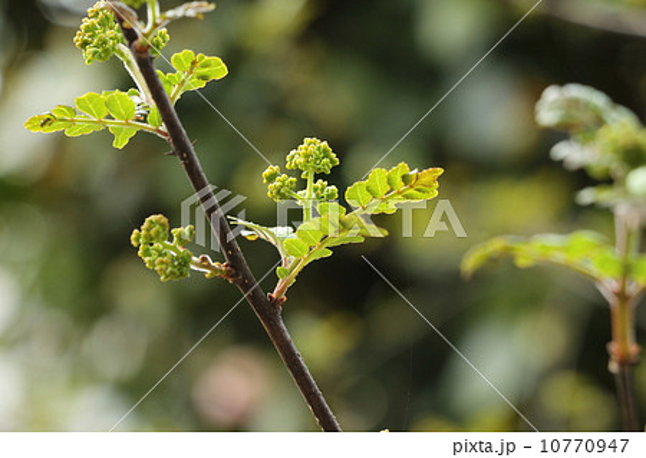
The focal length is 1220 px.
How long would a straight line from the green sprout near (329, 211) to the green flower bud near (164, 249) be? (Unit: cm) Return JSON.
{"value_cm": 4.4}
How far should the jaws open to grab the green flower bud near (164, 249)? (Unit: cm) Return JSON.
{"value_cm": 1.5}
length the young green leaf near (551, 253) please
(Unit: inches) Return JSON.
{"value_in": 1.5}
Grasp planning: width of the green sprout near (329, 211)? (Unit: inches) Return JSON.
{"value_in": 1.2}
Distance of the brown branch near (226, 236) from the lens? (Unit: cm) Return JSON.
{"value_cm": 29.5}
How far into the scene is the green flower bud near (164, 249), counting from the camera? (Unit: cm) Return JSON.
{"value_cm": 31.1}
